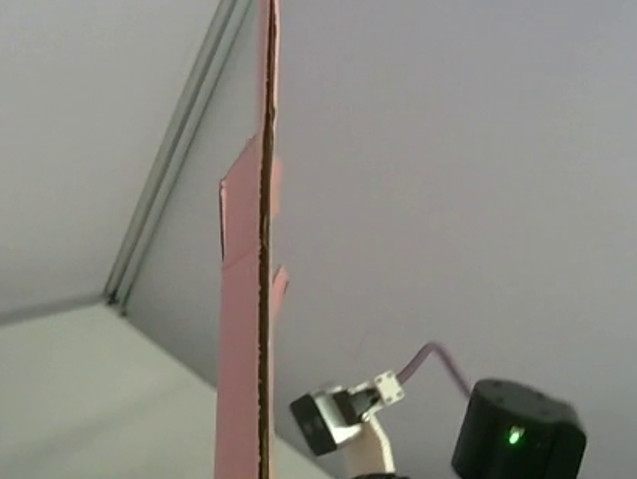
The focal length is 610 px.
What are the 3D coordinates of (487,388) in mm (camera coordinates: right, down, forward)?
(98, 87, 360)

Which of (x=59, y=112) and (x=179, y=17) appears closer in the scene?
(x=59, y=112)

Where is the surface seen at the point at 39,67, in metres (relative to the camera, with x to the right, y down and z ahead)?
(-0.272, -0.167, 0.584)

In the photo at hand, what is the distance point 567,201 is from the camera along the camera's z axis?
66.5 centimetres

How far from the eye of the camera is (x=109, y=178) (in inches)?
29.99

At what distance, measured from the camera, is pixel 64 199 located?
2.340 feet

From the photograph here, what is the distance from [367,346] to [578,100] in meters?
0.36

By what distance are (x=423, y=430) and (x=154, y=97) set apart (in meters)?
0.53

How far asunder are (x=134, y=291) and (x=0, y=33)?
429 mm

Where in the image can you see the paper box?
[268,226]

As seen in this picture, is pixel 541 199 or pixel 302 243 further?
pixel 302 243

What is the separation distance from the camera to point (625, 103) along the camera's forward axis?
638mm

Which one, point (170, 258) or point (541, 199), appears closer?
point (541, 199)

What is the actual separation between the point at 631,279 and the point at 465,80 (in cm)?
27.1

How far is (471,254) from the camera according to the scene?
27.78 inches

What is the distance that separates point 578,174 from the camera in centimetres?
65.9

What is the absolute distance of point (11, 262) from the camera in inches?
27.15

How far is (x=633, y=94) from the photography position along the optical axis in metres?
0.63
